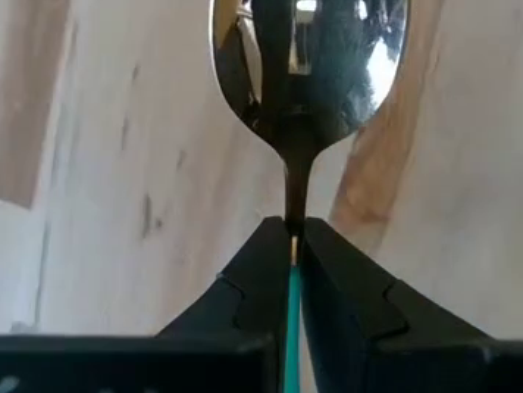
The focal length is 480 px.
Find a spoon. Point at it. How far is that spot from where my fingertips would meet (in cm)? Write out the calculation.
Where the fingertips would meet: at (300, 243), depth ≈ 11.0 cm
Spoon: at (309, 13), depth ≈ 9.0 cm
Ahead = object depth − fingertip depth = 9.0 − 11.0 = -2.0 cm
Right of the fingertips ≈ 0.0 cm
Down from the fingertips ≈ -4.7 cm
Straight-line distance = √(ahead² + right² + down²) = √((-2.0)² + 0.0² + (-4.7)²) = 5.1 cm
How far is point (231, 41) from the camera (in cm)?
9.4
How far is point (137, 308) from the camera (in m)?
0.152
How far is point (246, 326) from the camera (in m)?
0.060
